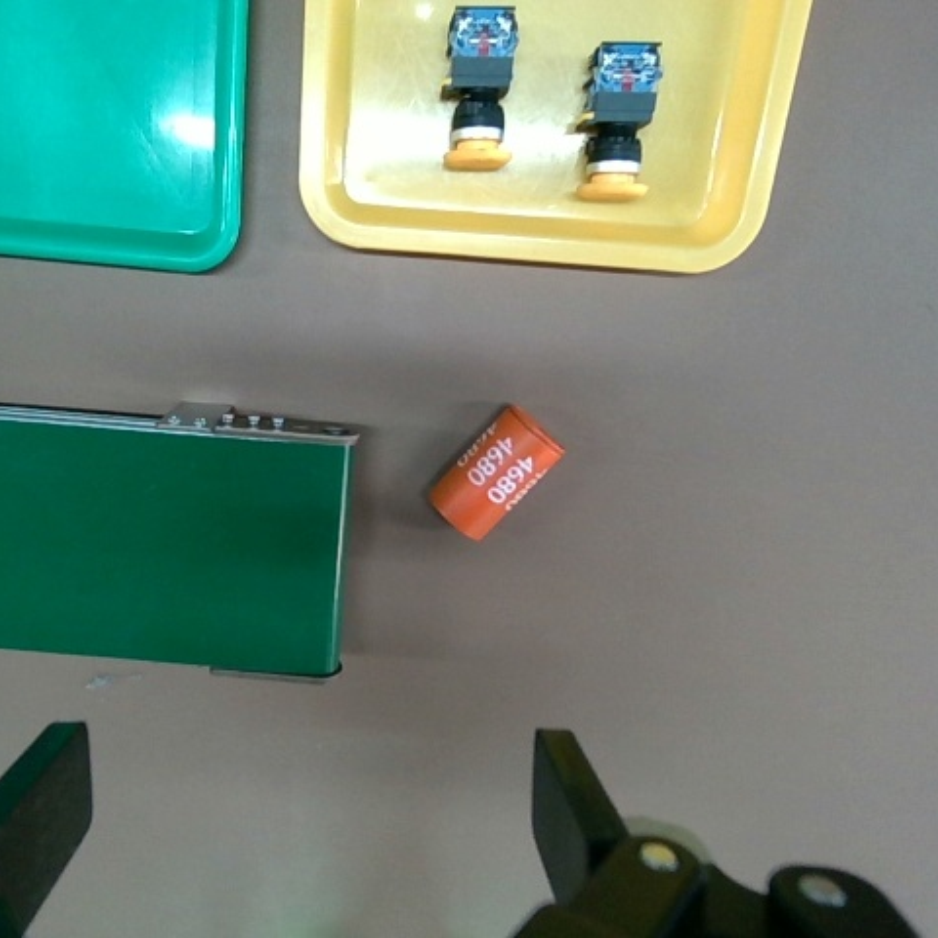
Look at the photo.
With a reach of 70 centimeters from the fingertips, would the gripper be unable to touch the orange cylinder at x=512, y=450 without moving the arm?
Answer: No
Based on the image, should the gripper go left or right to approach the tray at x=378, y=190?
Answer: right
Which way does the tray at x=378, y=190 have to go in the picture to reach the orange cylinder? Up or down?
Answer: down
